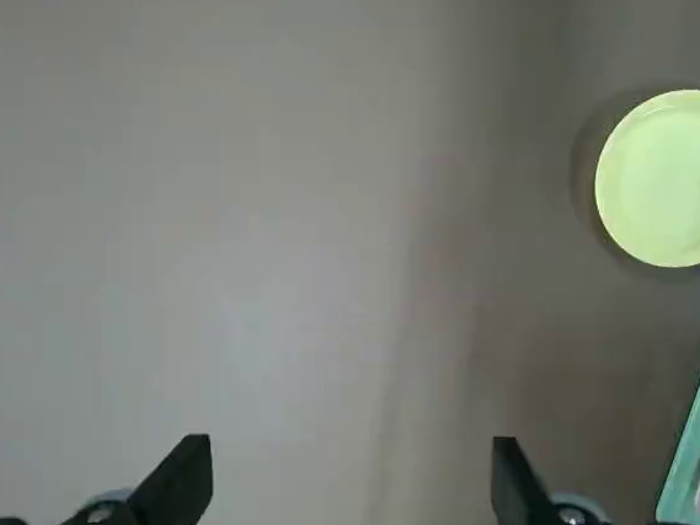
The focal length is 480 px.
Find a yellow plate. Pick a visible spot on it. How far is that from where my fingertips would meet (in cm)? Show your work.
Where the fingertips would meet: pixel (354, 444), depth ≈ 15.6 cm
Yellow plate: pixel (682, 176), depth ≈ 51.8 cm
Forward = object depth - fingertip depth = 51.8 - 15.6 = 36.2 cm
Right of the fingertips ≈ 34.0 cm
Down from the fingertips ≈ -17.5 cm
Distance = sqrt(forward^2 + right^2 + down^2) = sqrt(36.2^2 + 34.0^2 + (-17.5)^2) = 52.7 cm
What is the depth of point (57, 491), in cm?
57.6
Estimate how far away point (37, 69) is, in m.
0.506
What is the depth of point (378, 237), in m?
0.532
